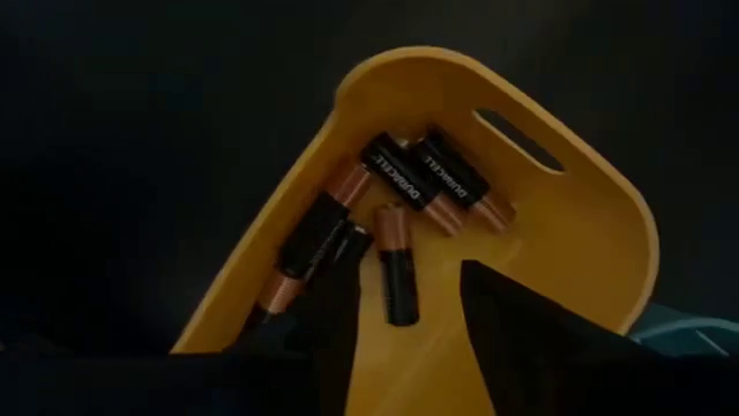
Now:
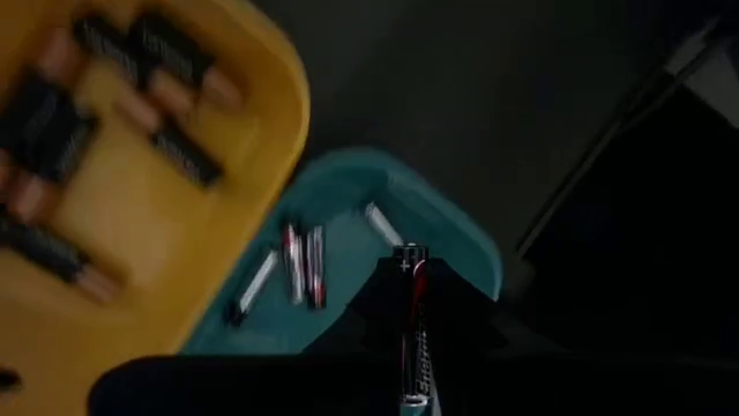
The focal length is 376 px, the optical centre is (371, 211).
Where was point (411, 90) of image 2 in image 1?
[671, 197]
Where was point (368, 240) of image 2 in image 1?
hidden
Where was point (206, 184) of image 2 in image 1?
hidden
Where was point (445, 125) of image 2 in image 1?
[707, 235]
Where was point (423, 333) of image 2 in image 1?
on the gripper
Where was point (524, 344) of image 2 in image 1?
on the gripper
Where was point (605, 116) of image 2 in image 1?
out of view
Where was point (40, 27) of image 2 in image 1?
[342, 158]
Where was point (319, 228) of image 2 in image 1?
hidden
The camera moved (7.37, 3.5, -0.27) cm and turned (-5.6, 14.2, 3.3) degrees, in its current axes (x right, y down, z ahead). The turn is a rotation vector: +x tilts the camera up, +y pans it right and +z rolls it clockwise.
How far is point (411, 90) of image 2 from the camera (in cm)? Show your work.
Same point in image 1: (671, 197)
Lens distortion: small
Corrected for the turn = (671, 197) rotated by (5.6, -14.2, -3.3) degrees = (541, 152)
Disparity in x = 541 − 411 = 130 px
Pixels from centre = 541 − 371 = 170 px
Depth = (focal length × move right − pixels from centre × move ahead) / disparity = (376 × 7.37 − 170 × (-0.27)) / 130 = (2771.12 − (-45.9)) / 130 = 2817.02 / 130 = 21.7 cm
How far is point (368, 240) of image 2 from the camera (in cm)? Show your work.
Same point in image 1: hidden, so can't triangulate
Estimated depth ≈ 22.4 cm
